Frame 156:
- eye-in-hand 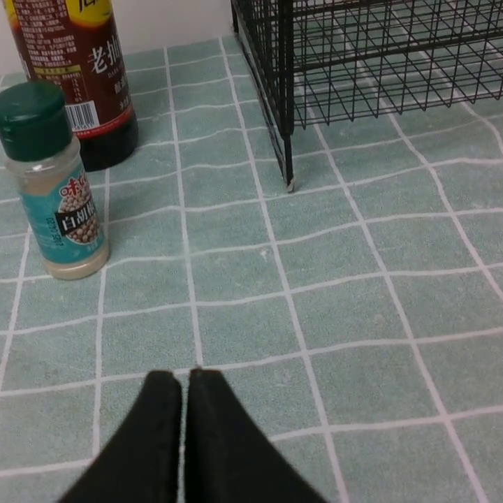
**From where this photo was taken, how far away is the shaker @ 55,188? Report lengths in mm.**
309 mm.

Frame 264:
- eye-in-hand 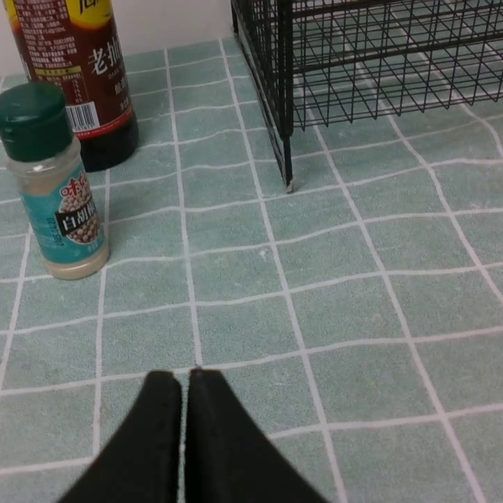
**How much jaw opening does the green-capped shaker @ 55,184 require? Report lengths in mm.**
34 mm.

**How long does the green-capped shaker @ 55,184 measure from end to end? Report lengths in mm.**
106 mm.

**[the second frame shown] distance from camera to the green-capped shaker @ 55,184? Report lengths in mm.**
310 mm.

